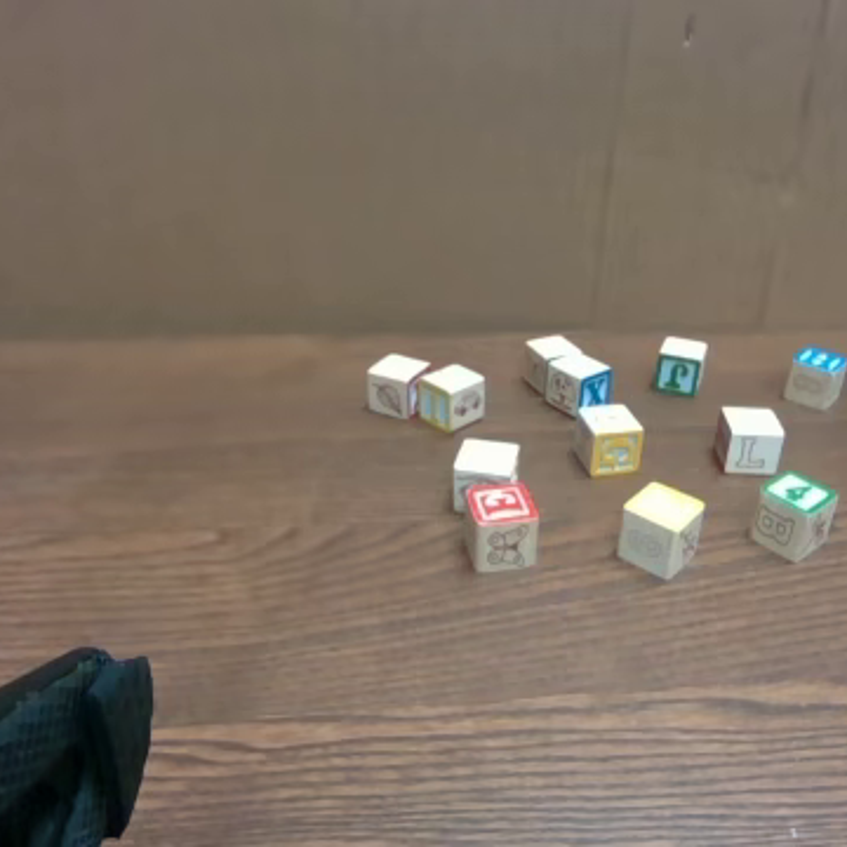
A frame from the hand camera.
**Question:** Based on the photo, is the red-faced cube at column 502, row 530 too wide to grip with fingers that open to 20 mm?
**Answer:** Yes

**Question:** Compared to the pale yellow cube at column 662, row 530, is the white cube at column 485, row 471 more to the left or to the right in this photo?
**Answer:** Left

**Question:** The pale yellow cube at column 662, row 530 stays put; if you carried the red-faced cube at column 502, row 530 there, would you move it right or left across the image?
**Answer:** Right

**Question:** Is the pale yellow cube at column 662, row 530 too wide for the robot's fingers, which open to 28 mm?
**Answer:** Yes

